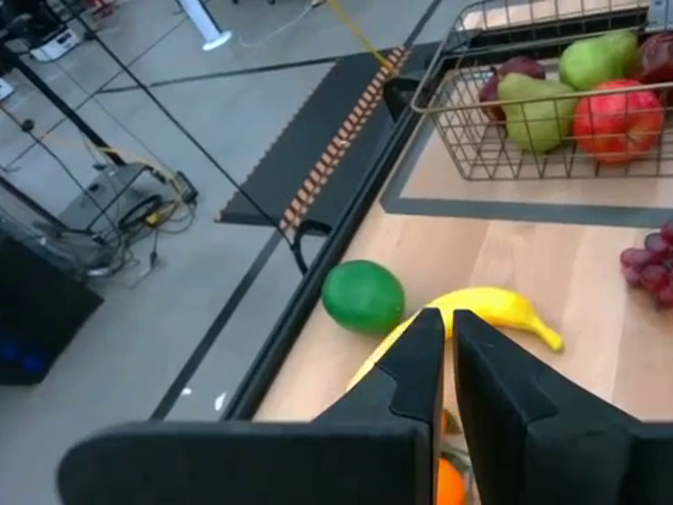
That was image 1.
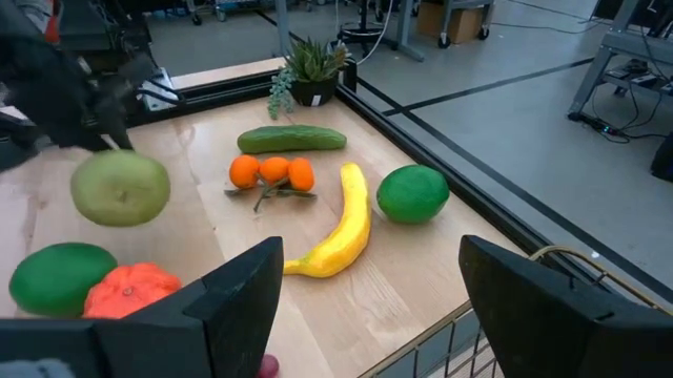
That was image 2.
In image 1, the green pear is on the right.
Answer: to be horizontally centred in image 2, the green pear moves right.
